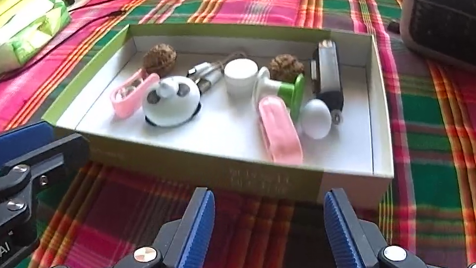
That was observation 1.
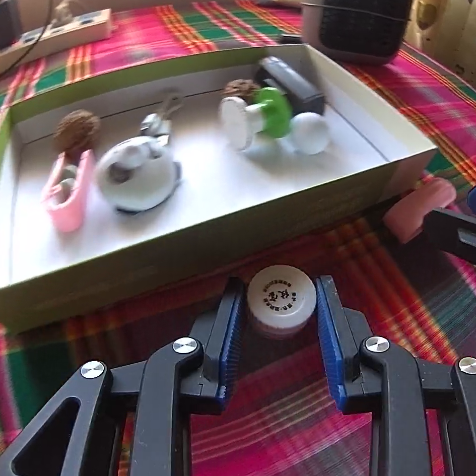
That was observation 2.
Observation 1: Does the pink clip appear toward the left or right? Left
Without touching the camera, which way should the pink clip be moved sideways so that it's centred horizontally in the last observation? Right
